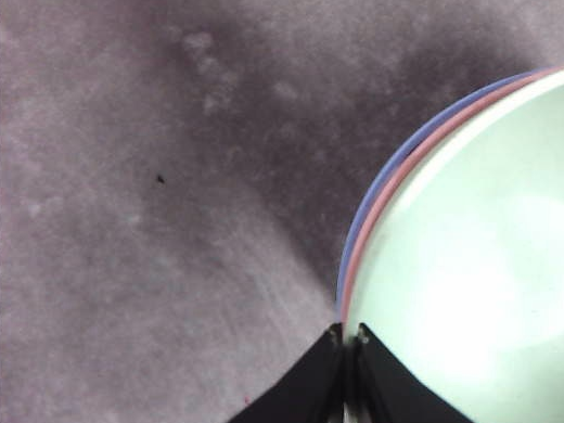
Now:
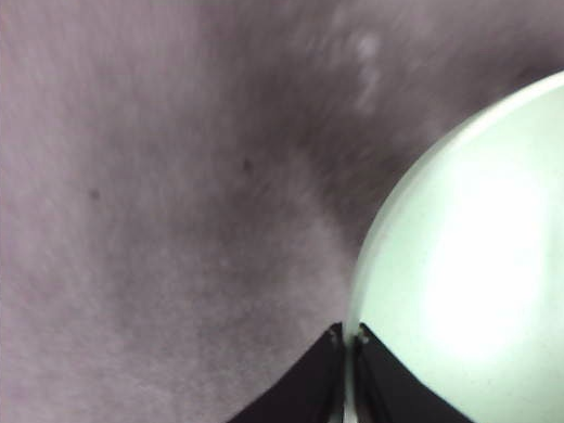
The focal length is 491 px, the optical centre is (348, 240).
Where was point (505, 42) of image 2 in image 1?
[131, 160]
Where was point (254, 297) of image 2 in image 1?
out of view
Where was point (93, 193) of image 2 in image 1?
out of view
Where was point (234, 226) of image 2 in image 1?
out of view
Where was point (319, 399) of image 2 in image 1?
on the gripper
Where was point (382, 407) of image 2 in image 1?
on the gripper
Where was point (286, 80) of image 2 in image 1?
out of view
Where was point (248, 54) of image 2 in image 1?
out of view
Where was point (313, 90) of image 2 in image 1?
out of view
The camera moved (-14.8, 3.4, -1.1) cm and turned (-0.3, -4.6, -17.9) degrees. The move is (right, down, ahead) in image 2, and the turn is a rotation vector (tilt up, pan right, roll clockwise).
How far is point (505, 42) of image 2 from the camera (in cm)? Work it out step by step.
Match in image 1: (131, 160)
Lens distortion: small
Without the rotation = (131, 160) rotated by (0.3, 4.6, 17.9) degrees = (210, 105)
Shift in x = 210 - 505 = -295 px
Pixels from centre = 210 - 348 = -138 px
Depth = (focal length * move right - pixels from centre * move ahead) / shift = (491 * (-14.8) - (-138) * (-1.1)) / (-295) = (-7266.8 - 151.8) / (-295) = -7418.6 / (-295) = 25.1 cm
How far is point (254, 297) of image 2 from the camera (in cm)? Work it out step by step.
Match in image 1: out of view, so can't triangulate
Depth ≈ 24.3 cm
